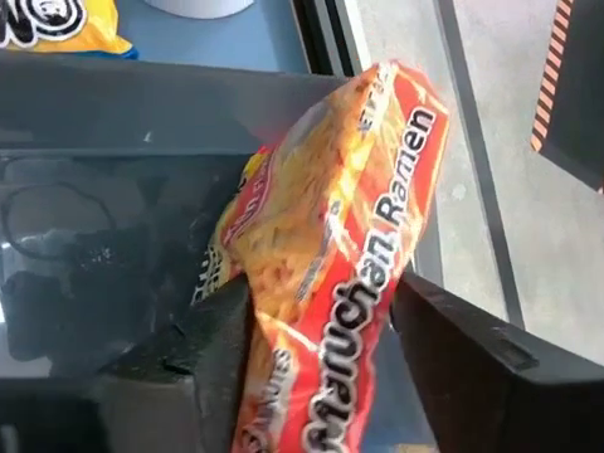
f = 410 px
the depth at the spot at (87,35) (centimetres)? Just the number. 15.1
the depth at the spot at (279,424) (centimetres)? Just the number. 8.5
the depth at the crinkly orange ramen packet near (329,252) (centimetres)? Just the number. 8.9
the depth at the spot at (452,224) (centimetres)? Just the number. 137.1
the depth at the spot at (161,33) (centimetres)? Just the number. 19.2
the depth at the spot at (322,88) (centimetres)? Just the number. 14.7
The spot at (462,147) vs the spot at (336,425): is the first one farther from the camera? Answer yes or no. Yes
How far is the crinkly orange ramen packet near (329,252) to the spot at (161,33) (centimetres)? Just the number. 15.9
